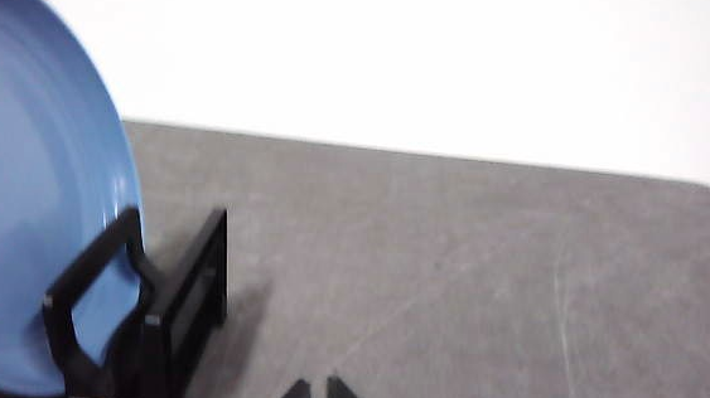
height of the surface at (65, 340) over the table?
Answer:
5.3 cm
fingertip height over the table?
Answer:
13.4 cm
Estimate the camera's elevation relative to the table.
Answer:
22.0 cm
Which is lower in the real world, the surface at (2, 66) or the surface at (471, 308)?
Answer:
The surface at (471, 308)
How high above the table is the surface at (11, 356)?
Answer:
4.3 cm
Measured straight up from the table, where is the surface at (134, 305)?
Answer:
1.9 cm
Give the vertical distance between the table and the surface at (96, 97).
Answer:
12.7 cm
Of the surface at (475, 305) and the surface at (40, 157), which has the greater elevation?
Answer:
The surface at (40, 157)
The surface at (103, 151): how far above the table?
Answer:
9.5 cm
